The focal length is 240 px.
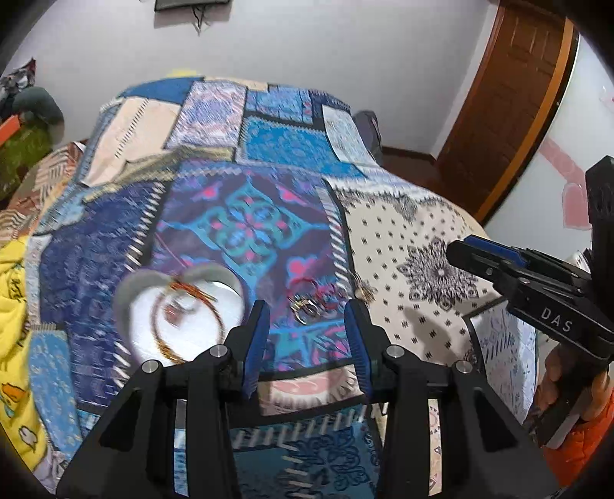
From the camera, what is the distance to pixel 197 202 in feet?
0.742

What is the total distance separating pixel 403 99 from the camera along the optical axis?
141.8 centimetres

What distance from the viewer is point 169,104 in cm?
45.3

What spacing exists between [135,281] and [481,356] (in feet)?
1.034

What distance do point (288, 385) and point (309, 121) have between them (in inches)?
25.09

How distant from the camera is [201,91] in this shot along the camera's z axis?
51.5 centimetres

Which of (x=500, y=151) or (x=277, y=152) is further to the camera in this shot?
(x=500, y=151)

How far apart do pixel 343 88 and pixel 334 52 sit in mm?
275

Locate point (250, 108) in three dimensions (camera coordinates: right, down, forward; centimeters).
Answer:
(-15.0, -36.6, 53.2)

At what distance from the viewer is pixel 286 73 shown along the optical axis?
110.8 centimetres

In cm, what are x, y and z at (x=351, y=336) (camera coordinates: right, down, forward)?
(2.0, 4.0, 10.0)

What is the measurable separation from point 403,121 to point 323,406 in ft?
6.496

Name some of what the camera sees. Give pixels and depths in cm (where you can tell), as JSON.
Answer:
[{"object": "wooden door", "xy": [510, 96]}, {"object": "white heart-shaped tray", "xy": [219, 305], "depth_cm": 15.4}, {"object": "ring", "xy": [175, 310]}, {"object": "beaded orange-gold bracelet", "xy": [166, 348]}, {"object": "yellow blanket", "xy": [15, 307]}, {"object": "patchwork bedspread", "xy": [384, 246], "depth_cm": 27.4}]

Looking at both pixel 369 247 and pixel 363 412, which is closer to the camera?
pixel 363 412

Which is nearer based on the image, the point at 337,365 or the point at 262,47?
the point at 337,365

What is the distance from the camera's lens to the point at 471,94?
1.309 metres

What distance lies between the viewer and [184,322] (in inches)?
5.45

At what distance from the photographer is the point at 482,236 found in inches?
12.20
